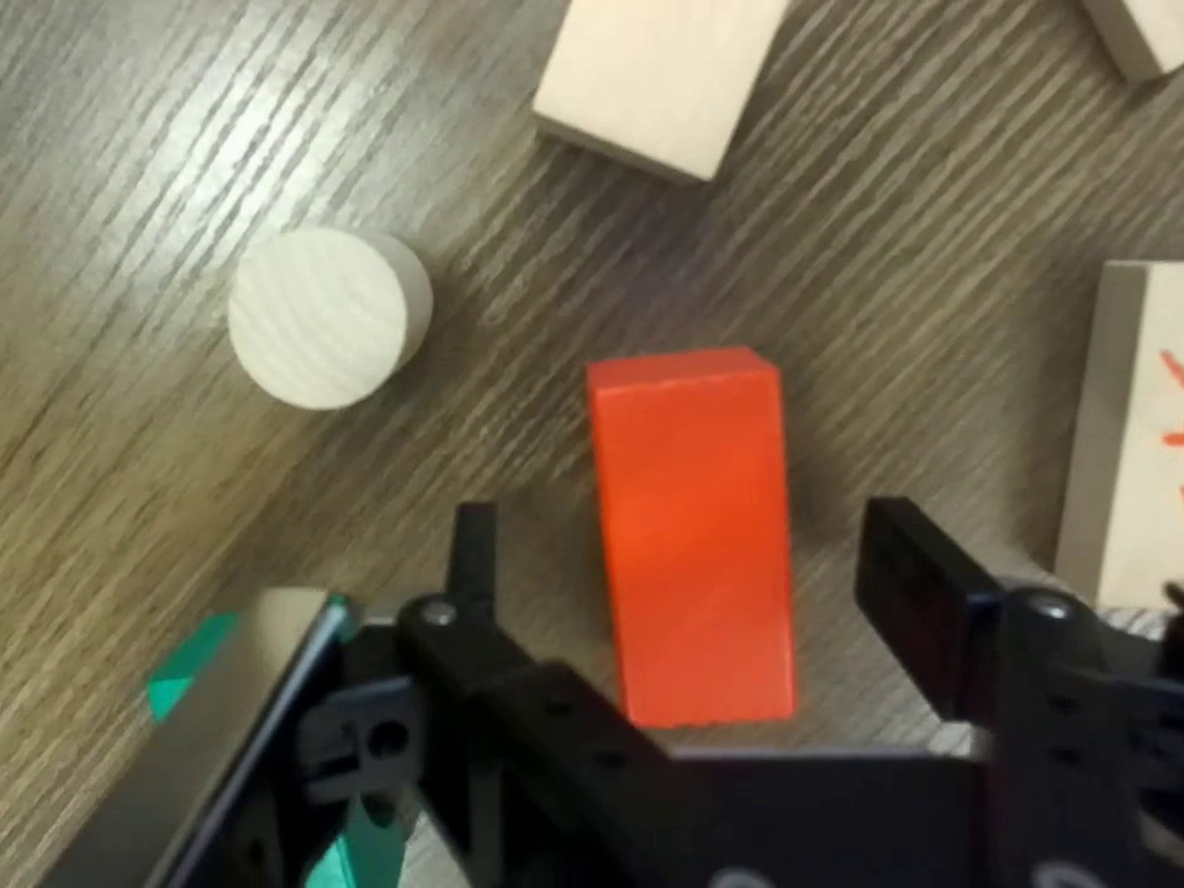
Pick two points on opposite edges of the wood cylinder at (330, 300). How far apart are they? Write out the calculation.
Real size ≈ 2.9 cm
Endpoints: (318, 411), (339, 227)
Apparent size = sqrt((339 - 318)^2 + (411 - 227)^2) = 185 px
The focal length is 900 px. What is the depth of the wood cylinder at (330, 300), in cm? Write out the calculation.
Distance = focal length * real size / apparent size = 900 * 2.9 / 185 = 14.1 cm
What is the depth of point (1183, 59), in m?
0.146
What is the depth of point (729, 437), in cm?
13.9
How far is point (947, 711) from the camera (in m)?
0.137
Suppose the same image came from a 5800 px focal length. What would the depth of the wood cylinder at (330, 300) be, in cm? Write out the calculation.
Distance = focal length * real size / apparent size = 5800 * 2.9 / 185 = 90.9 cm
